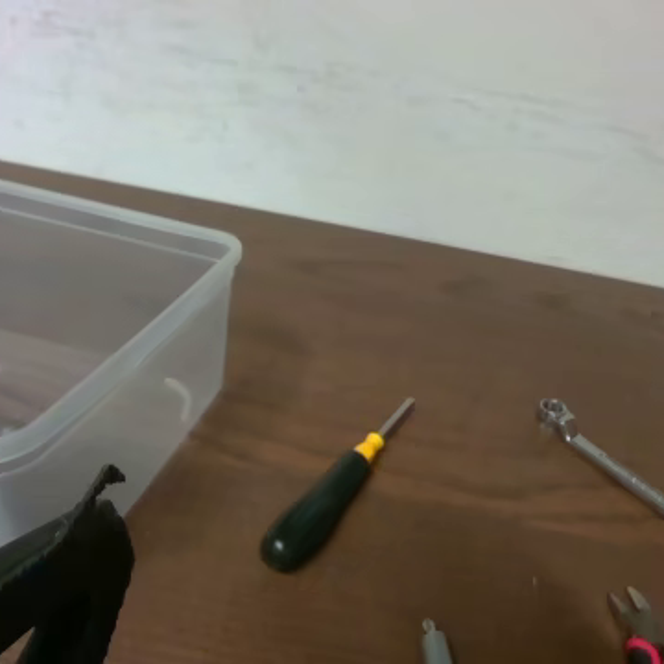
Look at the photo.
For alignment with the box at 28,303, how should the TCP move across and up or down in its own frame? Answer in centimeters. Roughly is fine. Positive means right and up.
-24, -7
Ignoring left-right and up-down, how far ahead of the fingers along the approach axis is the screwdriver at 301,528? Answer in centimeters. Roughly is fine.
14
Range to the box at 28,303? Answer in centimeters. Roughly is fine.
37
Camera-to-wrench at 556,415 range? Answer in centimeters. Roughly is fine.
40
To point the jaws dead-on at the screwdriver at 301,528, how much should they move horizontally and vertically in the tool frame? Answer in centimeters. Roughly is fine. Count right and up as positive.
-5, -13
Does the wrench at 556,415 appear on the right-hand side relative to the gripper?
yes
